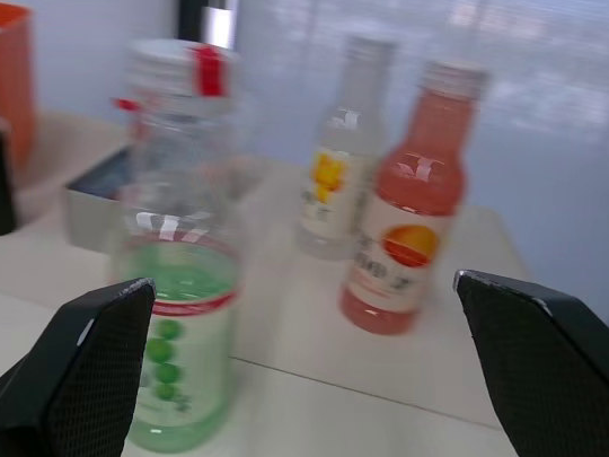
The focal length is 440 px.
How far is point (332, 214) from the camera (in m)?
0.408
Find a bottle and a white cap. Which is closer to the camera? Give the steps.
Bottle: pixel (417, 194), depth ~ 30.0 cm
White cap: pixel (456, 79), depth ~ 26.9 cm
Comparison: 26.9 < 30.0
Answer: white cap
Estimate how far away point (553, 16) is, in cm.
63.0
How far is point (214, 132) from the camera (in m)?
0.167
